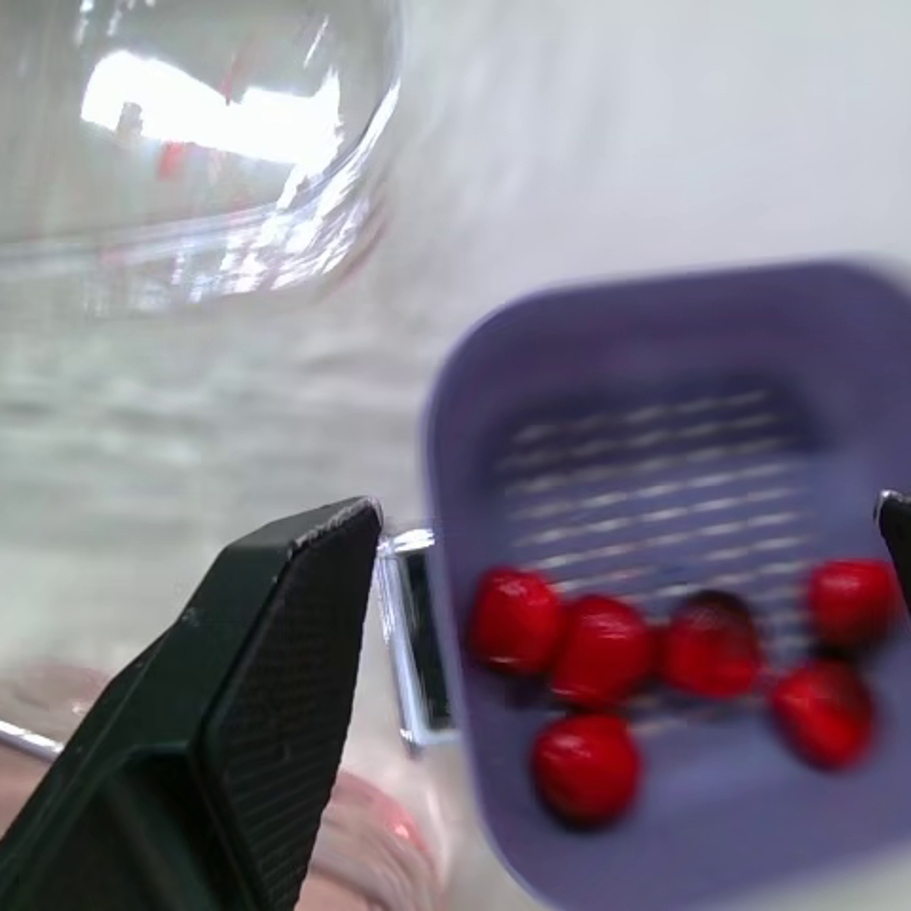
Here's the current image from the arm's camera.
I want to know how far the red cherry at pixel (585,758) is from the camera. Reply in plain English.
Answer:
20.2 centimeters or so.
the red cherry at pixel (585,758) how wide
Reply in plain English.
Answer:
The red cherry at pixel (585,758): about 3.0 centimeters.
